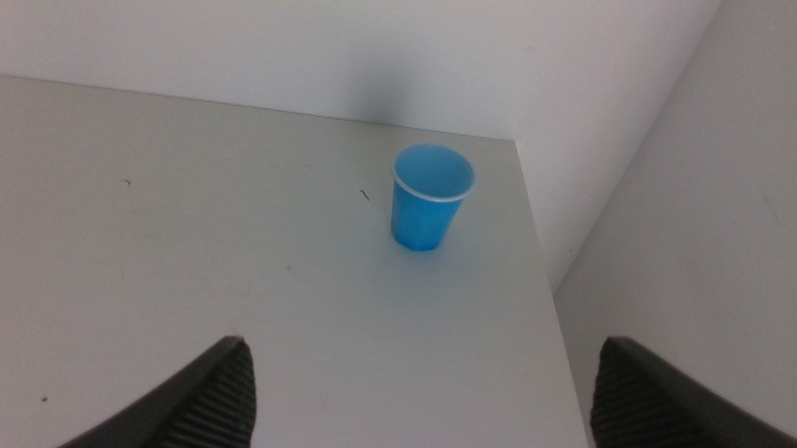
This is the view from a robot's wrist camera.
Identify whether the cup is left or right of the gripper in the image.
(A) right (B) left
A
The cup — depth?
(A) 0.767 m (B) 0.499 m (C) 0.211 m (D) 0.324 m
B
